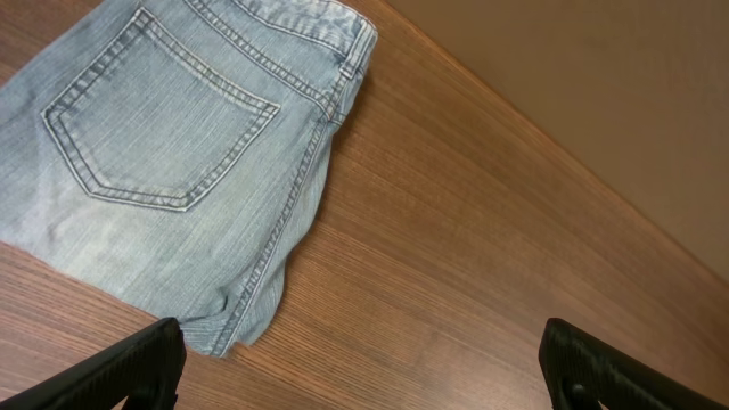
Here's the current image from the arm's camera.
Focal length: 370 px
Is the stitched pocket at (155,124) positioned to the left or right of the gripper in this frame? Tell me briefly. -> Left, judging by the image.
How far up or down in the gripper frame must the TCP shift to be aligned with the stitched pocket at (155,124)? Tell me briefly. -> About 0.5 cm up.
In the direction the gripper is pointing, how far off is the stitched pocket at (155,124)? Tell me briefly. -> The stitched pocket at (155,124): 20.7 cm.
